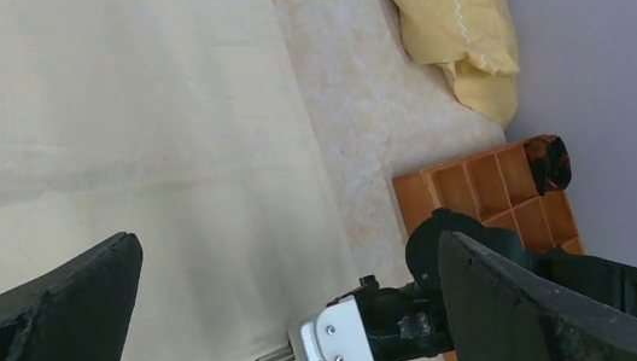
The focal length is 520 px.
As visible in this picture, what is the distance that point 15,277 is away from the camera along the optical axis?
0.37m

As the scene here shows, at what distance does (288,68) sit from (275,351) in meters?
0.31

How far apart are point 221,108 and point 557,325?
1.546ft

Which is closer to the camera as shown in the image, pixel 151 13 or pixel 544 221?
pixel 151 13

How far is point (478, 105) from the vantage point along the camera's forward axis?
33.05 inches

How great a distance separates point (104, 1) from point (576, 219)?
80.9cm

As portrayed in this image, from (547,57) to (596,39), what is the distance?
0.08 metres

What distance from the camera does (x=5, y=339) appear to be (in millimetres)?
75

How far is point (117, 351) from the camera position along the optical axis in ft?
0.41

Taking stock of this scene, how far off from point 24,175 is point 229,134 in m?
0.20

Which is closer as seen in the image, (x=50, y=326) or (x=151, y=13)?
(x=50, y=326)

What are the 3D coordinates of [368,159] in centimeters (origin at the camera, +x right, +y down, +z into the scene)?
(6.1, -2.6, 65.4)

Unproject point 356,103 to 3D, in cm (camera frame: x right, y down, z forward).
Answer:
(4.7, -9.8, 66.1)

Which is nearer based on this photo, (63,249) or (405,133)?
(63,249)

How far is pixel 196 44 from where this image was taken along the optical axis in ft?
1.71

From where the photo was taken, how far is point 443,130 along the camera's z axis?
77.0 cm

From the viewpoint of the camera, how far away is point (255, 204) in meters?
0.53

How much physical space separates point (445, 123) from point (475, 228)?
0.45m

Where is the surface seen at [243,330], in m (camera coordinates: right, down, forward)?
(-0.072, 0.140, 0.489)

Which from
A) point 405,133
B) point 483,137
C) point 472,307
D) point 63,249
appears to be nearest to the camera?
point 472,307

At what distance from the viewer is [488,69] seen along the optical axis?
2.484ft

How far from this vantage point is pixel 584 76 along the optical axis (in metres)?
0.85

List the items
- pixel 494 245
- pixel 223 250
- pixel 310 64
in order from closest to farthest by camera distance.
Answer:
pixel 494 245 < pixel 223 250 < pixel 310 64
